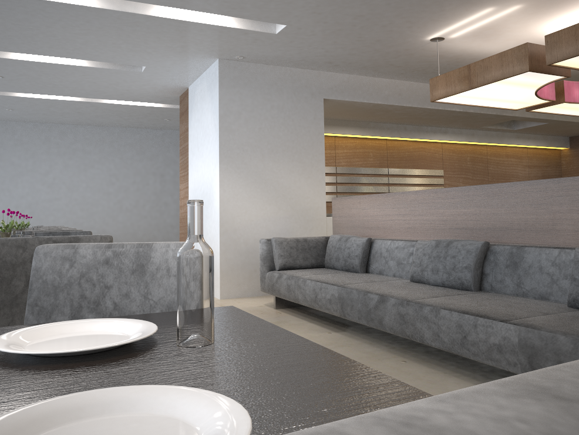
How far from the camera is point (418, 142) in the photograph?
8.06 m

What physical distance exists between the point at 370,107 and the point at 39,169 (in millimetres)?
5756

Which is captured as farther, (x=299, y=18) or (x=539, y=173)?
(x=539, y=173)

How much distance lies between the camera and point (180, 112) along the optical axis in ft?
22.9

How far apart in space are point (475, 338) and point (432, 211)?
1609 millimetres

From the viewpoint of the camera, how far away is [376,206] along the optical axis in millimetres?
4603

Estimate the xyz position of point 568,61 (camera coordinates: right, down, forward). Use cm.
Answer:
(203, -113, 368)

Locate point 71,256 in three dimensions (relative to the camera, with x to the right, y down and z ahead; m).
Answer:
(-0.45, 0.08, 1.10)

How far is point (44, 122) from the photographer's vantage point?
28.6 ft

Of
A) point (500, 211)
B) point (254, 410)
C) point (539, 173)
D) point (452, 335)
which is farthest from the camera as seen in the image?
point (539, 173)

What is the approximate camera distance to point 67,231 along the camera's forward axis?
9.13 ft

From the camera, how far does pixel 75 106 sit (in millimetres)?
7509

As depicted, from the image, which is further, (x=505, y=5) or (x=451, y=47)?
(x=451, y=47)

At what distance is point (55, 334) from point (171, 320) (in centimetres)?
19

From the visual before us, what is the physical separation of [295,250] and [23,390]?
4.25m

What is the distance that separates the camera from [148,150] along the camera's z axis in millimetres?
9508

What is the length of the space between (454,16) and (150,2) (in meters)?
2.53

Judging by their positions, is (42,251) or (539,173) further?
(539,173)

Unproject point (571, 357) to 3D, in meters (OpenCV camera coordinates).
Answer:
(1.07, 0.53, 2.01)

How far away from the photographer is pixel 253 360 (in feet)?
2.12

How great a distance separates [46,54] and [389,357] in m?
4.43

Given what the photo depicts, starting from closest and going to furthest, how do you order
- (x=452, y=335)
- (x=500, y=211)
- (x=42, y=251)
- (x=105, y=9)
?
(x=42, y=251) → (x=452, y=335) → (x=500, y=211) → (x=105, y=9)

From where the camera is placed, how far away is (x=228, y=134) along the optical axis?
5.41m
